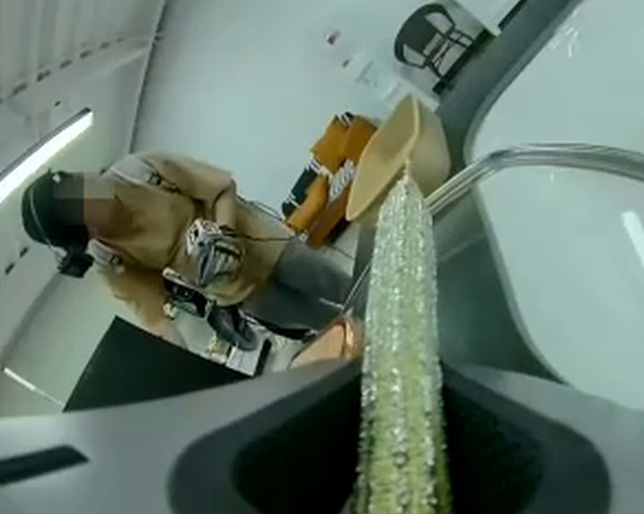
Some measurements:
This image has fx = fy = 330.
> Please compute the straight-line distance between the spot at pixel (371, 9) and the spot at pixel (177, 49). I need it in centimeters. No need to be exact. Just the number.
204
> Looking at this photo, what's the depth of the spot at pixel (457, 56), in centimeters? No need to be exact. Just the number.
235
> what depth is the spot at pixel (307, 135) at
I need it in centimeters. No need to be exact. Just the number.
337
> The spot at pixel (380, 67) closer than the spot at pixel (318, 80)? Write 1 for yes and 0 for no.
1
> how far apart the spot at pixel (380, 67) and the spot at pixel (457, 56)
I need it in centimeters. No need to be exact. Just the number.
72
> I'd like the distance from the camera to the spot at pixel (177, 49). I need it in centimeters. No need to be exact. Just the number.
298
